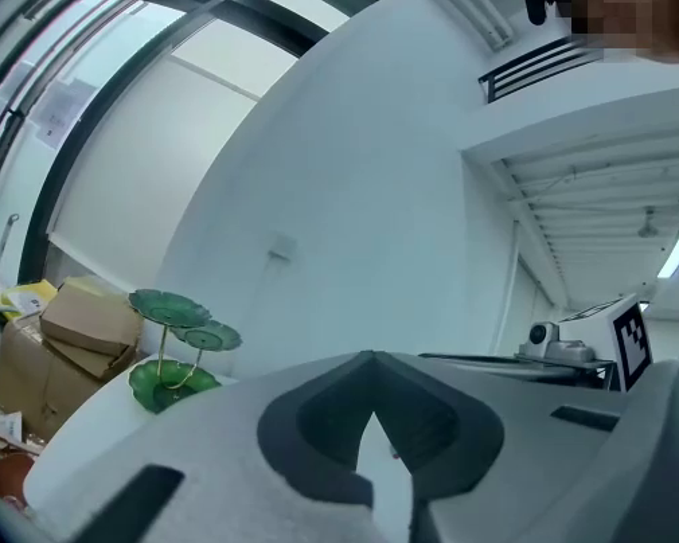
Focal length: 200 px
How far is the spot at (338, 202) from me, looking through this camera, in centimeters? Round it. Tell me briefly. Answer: The spot at (338, 202) sits 85 cm from the camera.
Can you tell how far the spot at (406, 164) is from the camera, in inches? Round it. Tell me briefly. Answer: The z-distance from the camera to the spot at (406, 164) is 39 in.
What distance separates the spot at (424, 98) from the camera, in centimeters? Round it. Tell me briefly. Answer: Seen from the camera, the spot at (424, 98) lies at a depth of 101 cm.
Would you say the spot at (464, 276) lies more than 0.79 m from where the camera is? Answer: Yes.
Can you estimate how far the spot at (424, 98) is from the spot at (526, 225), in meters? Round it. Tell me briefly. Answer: The real-world distance between the spot at (526, 225) and the spot at (424, 98) is approximately 1.74 m.
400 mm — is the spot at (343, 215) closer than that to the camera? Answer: No.
